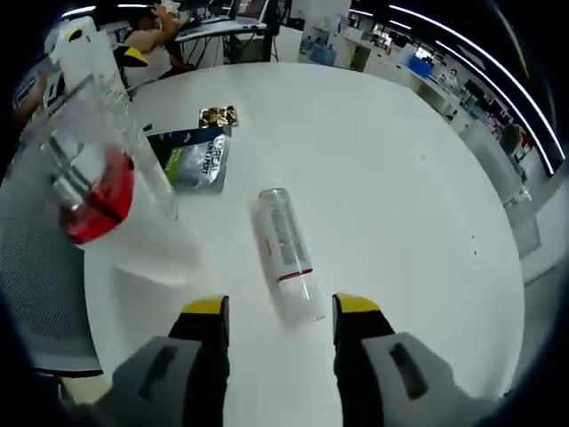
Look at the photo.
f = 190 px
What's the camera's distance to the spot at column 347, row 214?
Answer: 7.9 inches
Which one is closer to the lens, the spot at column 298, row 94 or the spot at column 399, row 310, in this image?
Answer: The spot at column 399, row 310
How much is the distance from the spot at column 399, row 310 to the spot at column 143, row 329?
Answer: 10.2 inches
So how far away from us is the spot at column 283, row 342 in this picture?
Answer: 5.2 inches
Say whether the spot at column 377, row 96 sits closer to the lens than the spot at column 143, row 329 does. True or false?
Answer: False
